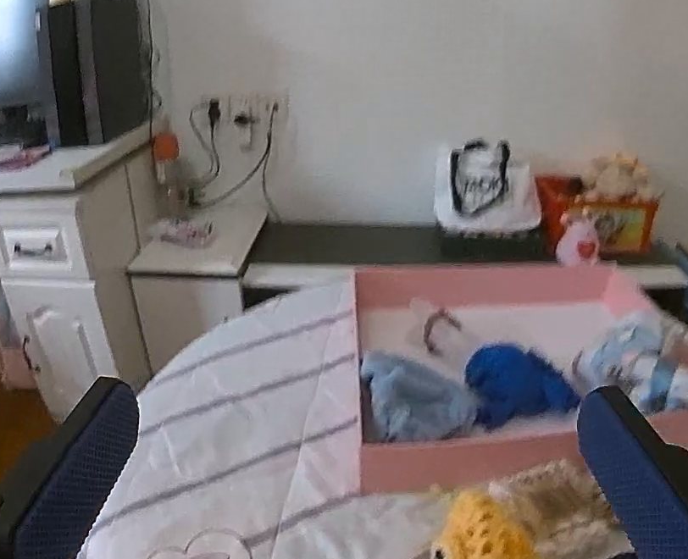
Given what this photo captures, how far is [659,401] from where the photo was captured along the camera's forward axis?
0.334 meters

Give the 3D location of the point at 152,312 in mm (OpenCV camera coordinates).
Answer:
(-494, 89, 1296)

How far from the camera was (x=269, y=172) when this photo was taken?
4.891 feet

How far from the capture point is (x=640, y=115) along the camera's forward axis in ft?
4.437

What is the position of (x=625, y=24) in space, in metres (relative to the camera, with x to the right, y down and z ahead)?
(0.812, -0.720, 1.226)

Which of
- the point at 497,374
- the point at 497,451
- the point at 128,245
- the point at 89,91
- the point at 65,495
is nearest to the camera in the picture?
the point at 65,495

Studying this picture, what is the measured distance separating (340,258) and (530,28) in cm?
82.3

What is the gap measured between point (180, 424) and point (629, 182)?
134.7cm

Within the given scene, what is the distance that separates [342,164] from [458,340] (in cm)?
104.5

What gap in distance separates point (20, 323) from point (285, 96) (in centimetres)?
94.4

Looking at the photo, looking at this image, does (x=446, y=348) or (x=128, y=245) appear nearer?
(x=446, y=348)

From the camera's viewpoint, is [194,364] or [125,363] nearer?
[194,364]

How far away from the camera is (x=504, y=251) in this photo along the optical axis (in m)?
1.357

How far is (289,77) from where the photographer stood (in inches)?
53.60

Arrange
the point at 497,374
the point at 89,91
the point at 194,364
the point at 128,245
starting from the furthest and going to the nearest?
the point at 128,245 > the point at 89,91 > the point at 194,364 > the point at 497,374

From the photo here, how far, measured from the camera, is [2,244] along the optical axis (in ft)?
3.467

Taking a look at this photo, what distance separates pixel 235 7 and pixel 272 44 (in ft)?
0.494

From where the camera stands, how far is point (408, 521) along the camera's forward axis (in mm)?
324

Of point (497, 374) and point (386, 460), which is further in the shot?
point (497, 374)

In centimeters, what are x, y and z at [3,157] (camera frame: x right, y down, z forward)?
(-88.8, -29.6, 113.6)

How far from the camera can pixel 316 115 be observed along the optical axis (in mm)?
1408

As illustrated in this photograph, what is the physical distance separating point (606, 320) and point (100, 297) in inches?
41.19

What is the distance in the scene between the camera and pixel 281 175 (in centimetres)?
149.5
